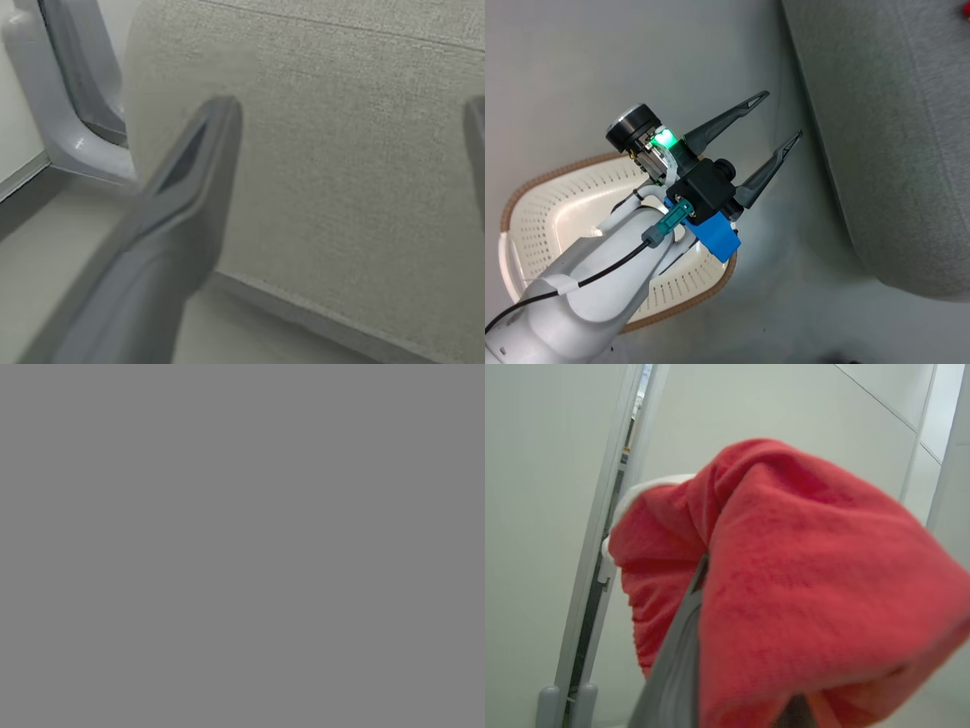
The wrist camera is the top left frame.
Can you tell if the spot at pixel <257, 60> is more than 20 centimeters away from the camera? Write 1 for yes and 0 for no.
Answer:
1
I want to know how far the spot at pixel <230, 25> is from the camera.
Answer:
36 centimeters
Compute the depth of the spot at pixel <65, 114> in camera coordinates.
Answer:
71 centimeters
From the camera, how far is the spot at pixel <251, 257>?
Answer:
45 centimeters
